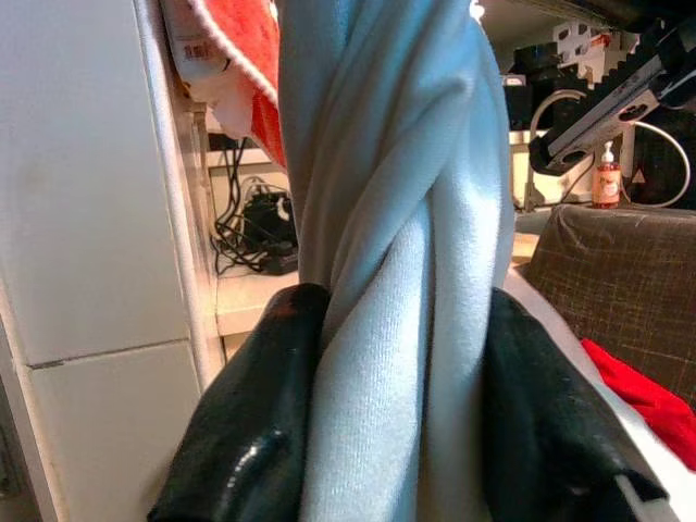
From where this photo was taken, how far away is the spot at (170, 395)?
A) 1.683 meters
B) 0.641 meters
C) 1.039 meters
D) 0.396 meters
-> D
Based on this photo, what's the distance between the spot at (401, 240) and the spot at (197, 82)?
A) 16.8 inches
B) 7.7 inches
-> A
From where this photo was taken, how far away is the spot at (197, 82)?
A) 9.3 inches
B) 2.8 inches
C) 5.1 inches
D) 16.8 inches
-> D
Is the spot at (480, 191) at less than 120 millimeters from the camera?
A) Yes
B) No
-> A
